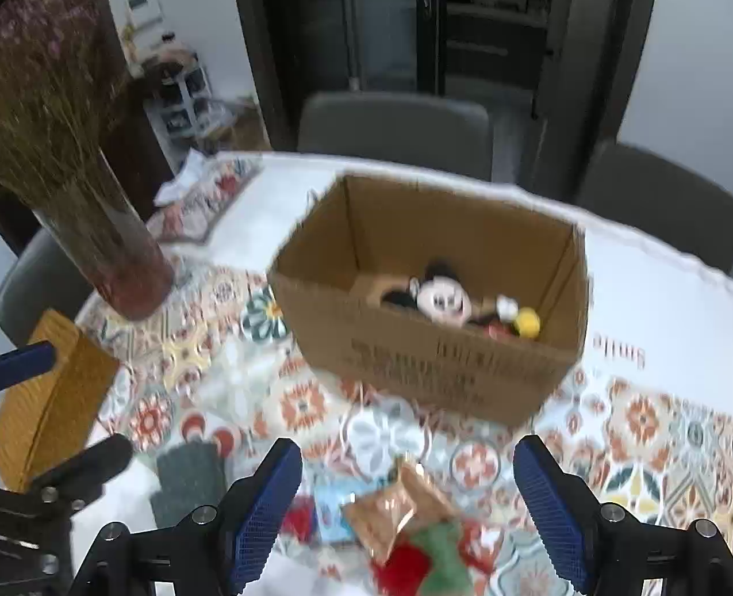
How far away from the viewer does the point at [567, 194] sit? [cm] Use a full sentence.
The z-distance from the camera to the point at [567, 194] is 148.8 cm.

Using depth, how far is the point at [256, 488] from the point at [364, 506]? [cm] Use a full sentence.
Measured point to point, the point at [256, 488] and the point at [364, 506] are 19.3 cm apart.

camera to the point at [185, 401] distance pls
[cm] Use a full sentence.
The point at [185, 401] appears at a camera distance of 37.1 cm.

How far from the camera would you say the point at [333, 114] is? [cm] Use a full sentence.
The point at [333, 114] is at a depth of 60.8 cm.

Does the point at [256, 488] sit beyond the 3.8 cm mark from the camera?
Yes.

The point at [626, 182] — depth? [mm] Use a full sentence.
In camera coordinates, the point at [626, 182] has a depth of 466 mm.

